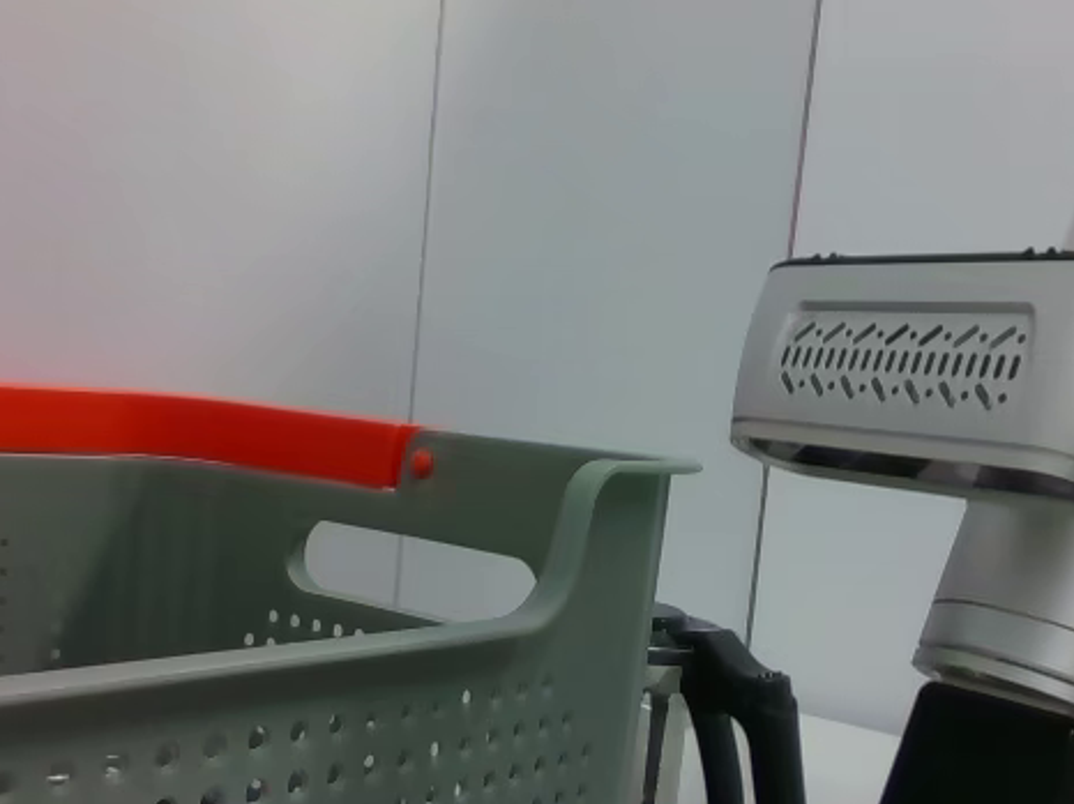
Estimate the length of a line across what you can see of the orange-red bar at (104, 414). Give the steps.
Actual size ≈ 2.4 cm
Edge pixels: (102, 455), (106, 390)
Size in the image = √((106 − 102)² + (455 − 390)²) = 65 px
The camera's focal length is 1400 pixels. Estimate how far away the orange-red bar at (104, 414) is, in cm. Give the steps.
Depth = focal length × actual size ÷ size in the image = 1400 × 2.4 ÷ 65 = 51.7 cm
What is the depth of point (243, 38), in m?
0.56
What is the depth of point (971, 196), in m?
0.89
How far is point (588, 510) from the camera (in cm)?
32.6
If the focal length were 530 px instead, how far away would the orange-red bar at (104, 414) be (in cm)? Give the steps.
Depth = focal length × actual size ÷ size in the image = 530 × 2.4 ÷ 65 = 19.6 cm
